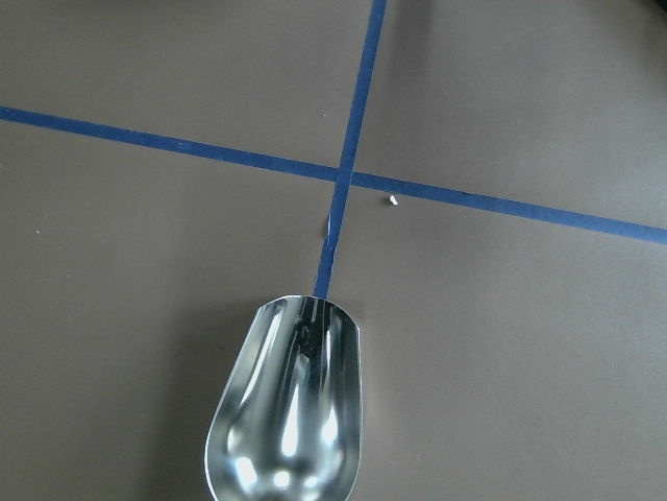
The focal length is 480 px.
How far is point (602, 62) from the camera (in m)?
0.34
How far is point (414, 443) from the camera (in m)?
0.34
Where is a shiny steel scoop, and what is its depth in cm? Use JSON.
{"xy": [283, 443], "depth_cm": 31.6}
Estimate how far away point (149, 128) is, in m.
0.36
